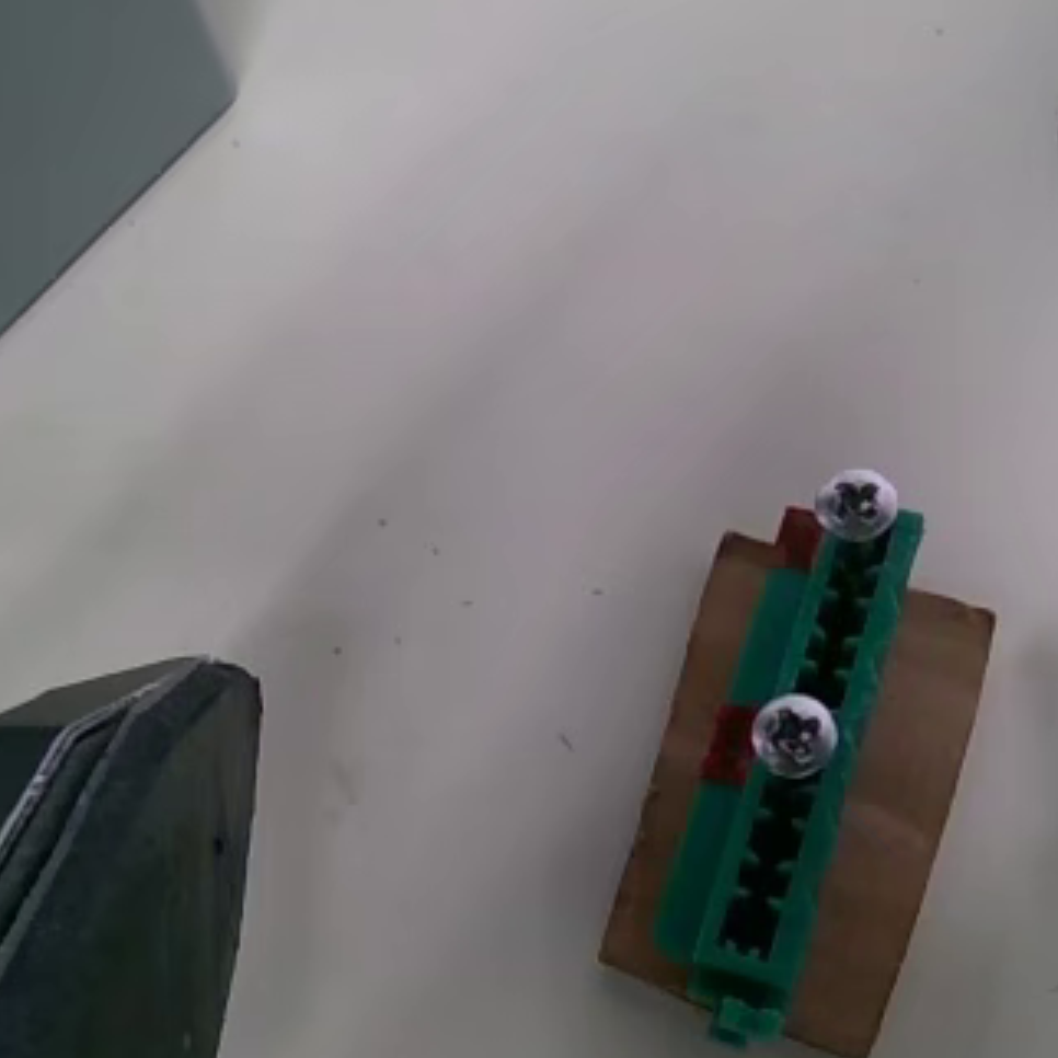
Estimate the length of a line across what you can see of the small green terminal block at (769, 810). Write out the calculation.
Actual size ≈ 4.2 cm
Endpoints: (710, 1010), (851, 541)
Size in the image = √((851 − 710)² + (1010 − 541)²) = 490 px
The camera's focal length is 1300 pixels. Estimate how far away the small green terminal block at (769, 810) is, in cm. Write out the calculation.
Distance = focal length × actual size / size in the image = 1300 × 4.2 / 490 = 11.1 cm
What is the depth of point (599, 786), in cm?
12.2
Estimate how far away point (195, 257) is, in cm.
14.9
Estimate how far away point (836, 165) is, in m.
0.144
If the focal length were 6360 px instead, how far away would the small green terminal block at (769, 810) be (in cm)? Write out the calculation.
Distance = focal length × actual size / size in the image = 6360 × 4.2 / 490 = 54.5 cm
